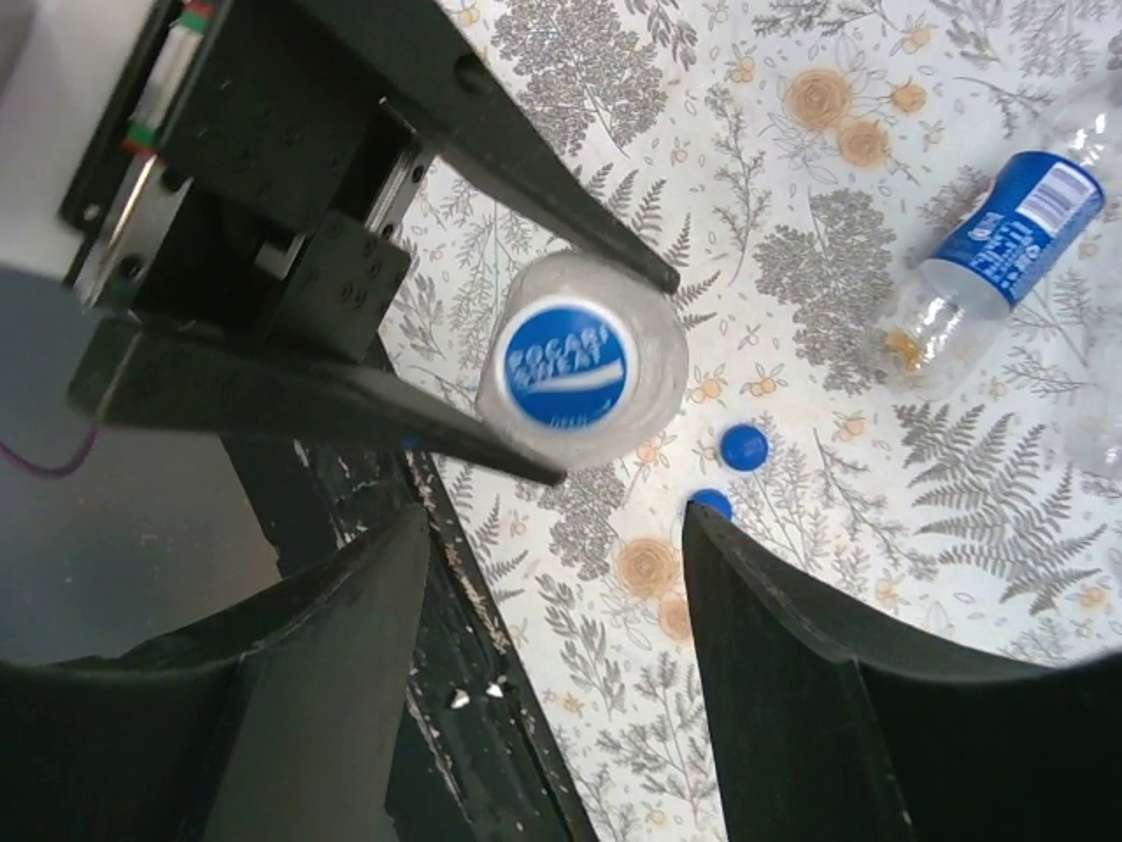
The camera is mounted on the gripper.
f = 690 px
### How about the blue cap at column 742, row 442, does it exceed 60 mm across? Reply YES or NO.
NO

### What's the camera depth reading for the blue cap at column 742, row 442? In mm, please.
447

